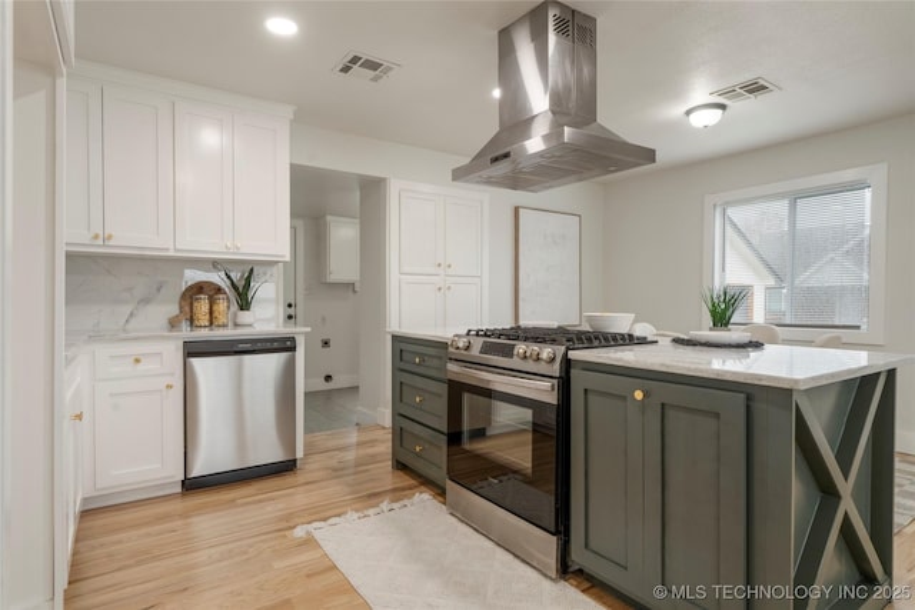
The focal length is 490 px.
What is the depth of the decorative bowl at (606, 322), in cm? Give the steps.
Opposite edges: (584, 321), (634, 322)
Real span ≈ 24.6 cm
Span in the image = sqrt((634 - 584)^2 + (322 - 321)^2) = 50 px
Depth = focal length * real span / span in the image = 490 * 24.6 / 50 = 241.1 cm
